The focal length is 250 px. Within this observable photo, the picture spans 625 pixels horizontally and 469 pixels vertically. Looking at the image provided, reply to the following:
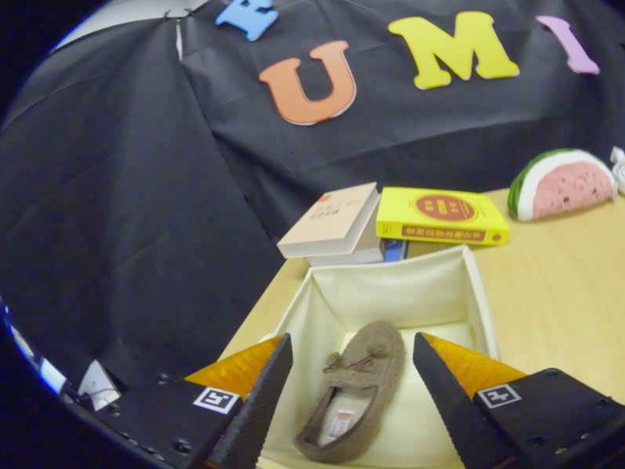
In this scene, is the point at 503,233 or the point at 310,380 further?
the point at 503,233

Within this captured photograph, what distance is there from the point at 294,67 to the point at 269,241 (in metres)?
0.79

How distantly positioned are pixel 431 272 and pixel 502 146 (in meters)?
0.67

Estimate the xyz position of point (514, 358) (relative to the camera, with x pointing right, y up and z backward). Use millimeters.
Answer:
(232, -180, -192)

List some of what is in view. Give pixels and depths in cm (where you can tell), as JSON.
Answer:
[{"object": "pale wooden table", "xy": [578, 309]}, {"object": "tan book", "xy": [332, 221], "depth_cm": 54.5}, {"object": "yellow book", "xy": [441, 215], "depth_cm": 43.9}, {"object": "cream fabric storage box", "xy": [398, 285], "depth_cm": 26.6}, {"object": "watermelon-slice toy", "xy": [562, 184], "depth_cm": 31.5}]

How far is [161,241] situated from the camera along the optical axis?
0.75 m

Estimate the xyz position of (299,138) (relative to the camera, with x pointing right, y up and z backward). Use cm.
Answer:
(-5.5, 37.8, -82.3)

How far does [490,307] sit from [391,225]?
0.25m

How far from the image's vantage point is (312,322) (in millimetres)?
284

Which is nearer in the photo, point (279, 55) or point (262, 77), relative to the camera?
point (279, 55)

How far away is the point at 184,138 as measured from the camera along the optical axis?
31.26 inches

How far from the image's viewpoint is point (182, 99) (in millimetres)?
759

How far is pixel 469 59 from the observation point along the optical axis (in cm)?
45.6

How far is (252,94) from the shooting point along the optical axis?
78.0 centimetres

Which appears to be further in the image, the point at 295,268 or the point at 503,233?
the point at 295,268

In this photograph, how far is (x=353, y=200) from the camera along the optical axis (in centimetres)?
62.3

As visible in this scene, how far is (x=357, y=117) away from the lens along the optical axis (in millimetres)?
714

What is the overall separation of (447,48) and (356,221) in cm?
68.1
